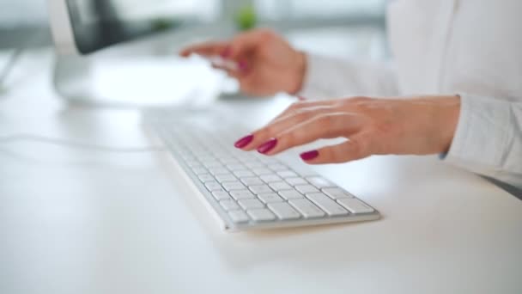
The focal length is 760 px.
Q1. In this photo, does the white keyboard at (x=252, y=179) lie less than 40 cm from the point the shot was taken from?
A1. No.

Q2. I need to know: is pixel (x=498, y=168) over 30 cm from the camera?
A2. Yes.

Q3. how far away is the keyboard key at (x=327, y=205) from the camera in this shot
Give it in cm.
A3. 58.5 cm.

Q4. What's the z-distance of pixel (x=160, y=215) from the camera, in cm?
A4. 60.3 cm.

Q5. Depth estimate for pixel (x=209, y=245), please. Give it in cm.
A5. 54.9 cm.

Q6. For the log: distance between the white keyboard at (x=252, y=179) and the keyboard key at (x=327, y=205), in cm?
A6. 7.8 cm.

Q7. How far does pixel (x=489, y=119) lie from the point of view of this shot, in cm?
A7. 65.3 cm.

